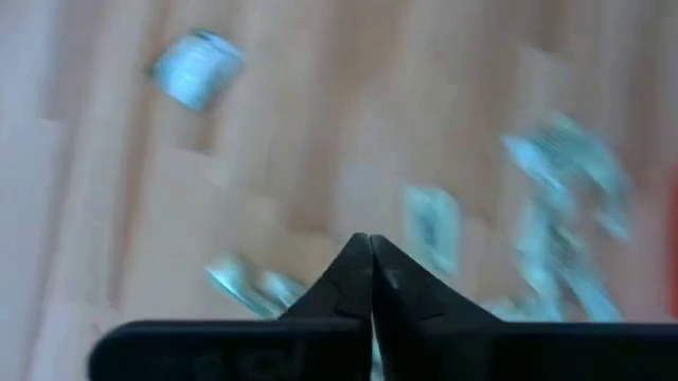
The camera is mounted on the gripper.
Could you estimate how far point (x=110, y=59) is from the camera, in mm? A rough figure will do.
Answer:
227 mm.
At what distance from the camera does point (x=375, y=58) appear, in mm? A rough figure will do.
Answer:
254 mm.
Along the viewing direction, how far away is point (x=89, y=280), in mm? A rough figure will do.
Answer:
222 mm.
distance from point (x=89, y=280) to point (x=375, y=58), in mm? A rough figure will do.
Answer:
249 mm.
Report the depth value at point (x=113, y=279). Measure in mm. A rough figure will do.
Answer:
225 mm.
